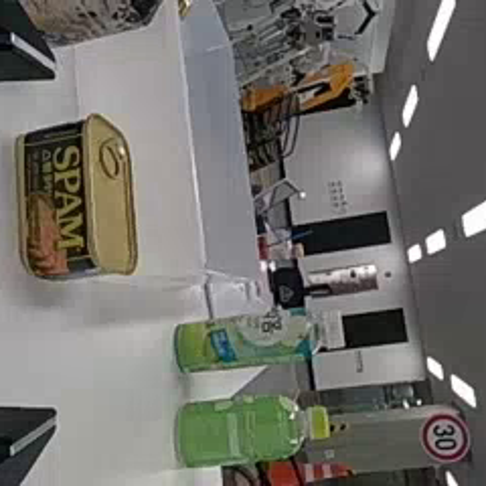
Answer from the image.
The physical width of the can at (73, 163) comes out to 3 in.
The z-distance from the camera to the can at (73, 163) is 10 in.
